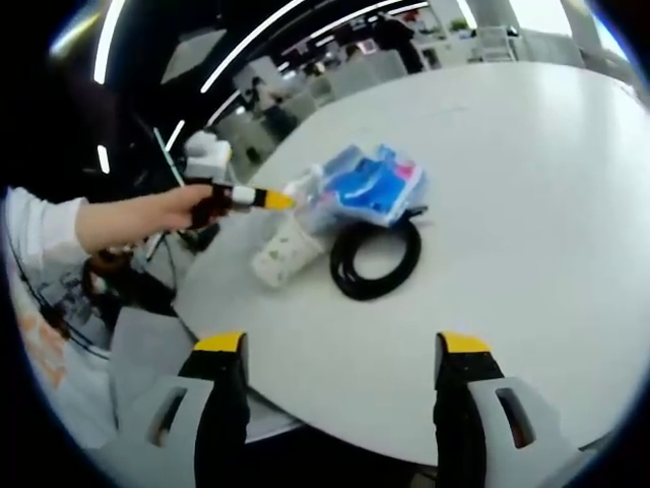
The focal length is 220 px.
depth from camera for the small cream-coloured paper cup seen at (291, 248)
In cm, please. In this image, the depth of the small cream-coloured paper cup seen at (291, 248) is roughly 24.6 centimetres.
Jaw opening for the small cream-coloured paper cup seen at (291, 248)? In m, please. To fit around the small cream-coloured paper cup seen at (291, 248), the fingers should spread 0.049 metres.
